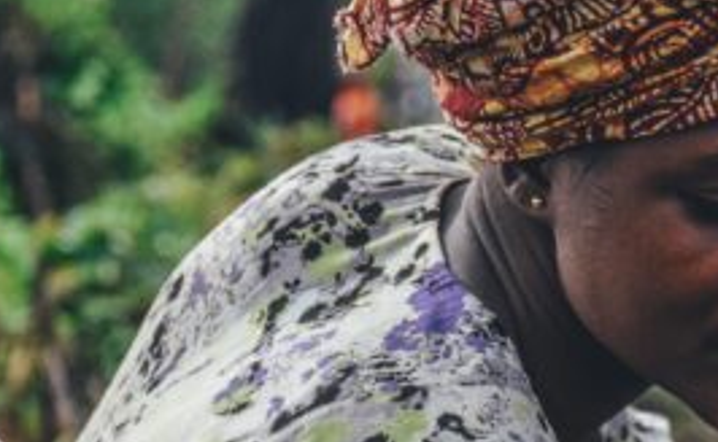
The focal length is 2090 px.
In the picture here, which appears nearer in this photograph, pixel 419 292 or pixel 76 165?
pixel 419 292

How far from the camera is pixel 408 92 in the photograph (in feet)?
18.9

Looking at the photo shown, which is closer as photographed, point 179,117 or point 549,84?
point 549,84

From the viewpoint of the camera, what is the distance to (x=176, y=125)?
9.27m

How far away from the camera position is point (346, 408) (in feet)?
6.20

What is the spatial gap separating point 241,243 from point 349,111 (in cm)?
505

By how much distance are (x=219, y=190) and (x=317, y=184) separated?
5365mm

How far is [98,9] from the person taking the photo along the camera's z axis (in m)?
9.06

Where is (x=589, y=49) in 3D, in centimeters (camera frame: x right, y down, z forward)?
(20, -15, 183)

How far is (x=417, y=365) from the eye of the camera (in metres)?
1.92

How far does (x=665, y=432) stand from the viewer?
2618mm

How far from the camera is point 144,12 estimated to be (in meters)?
13.8

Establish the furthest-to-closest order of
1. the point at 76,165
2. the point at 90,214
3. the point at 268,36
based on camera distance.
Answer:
the point at 268,36 > the point at 76,165 > the point at 90,214

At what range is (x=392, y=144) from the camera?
93.6 inches

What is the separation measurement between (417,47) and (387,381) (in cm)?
31

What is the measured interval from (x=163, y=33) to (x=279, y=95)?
3.58m

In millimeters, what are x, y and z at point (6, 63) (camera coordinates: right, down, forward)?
(-1297, -582, 7735)

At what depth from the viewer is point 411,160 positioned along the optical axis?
2334mm

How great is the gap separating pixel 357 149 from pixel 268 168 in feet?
20.1

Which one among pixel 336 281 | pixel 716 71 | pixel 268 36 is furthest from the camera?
pixel 268 36

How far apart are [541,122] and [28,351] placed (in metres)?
3.93

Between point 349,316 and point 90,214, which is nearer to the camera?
point 349,316

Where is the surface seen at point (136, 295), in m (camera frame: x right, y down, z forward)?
(-0.64, 0.21, 6.04)
